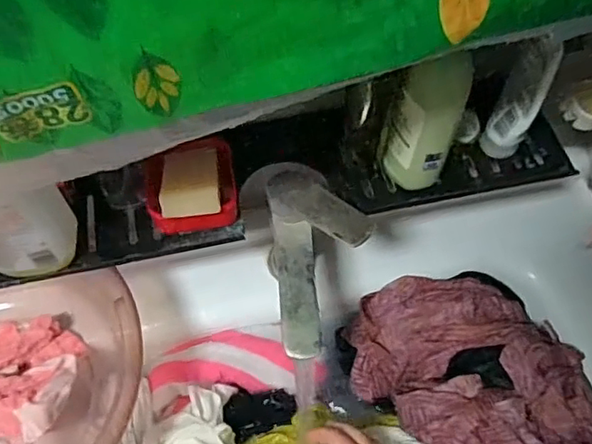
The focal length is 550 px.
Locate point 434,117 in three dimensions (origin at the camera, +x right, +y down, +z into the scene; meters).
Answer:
(0.119, -0.090, 0.487)

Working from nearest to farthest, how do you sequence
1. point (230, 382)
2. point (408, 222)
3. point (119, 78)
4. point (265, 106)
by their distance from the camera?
point (119, 78), point (265, 106), point (230, 382), point (408, 222)

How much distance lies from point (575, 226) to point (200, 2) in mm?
603

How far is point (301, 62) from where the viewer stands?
29.9 cm

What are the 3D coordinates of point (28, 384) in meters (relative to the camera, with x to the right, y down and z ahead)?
(-0.278, 0.169, 0.557)

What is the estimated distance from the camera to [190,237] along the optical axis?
0.550 metres

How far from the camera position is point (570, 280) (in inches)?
26.89

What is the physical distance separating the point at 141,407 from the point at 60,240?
243mm

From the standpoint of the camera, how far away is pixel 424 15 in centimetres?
29.3

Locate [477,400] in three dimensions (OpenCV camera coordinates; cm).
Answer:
(18.9, 18.7, 58.2)

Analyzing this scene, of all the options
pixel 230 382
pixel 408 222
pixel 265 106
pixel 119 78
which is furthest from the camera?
pixel 408 222

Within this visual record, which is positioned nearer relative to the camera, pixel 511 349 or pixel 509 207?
pixel 511 349

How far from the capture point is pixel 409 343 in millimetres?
642

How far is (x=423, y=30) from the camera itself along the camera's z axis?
29.9 centimetres

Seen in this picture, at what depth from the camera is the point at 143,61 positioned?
0.844ft

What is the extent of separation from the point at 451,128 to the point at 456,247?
24.9 cm

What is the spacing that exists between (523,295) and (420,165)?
0.274 metres

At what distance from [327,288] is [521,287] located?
0.782 feet

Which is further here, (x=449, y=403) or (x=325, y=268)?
(x=325, y=268)

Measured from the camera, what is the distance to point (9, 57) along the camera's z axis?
9.09 inches

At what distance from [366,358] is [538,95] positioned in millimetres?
338

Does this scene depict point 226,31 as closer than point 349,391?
Yes

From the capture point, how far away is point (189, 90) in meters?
0.289
